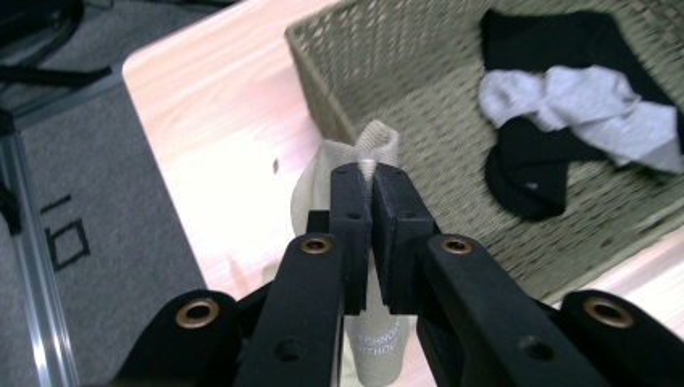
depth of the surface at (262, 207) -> approximately 35.3 centimeters
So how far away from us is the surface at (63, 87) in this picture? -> approximately 116.9 centimeters
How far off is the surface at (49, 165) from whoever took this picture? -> approximately 111.5 centimeters
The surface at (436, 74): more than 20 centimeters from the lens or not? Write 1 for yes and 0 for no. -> 1
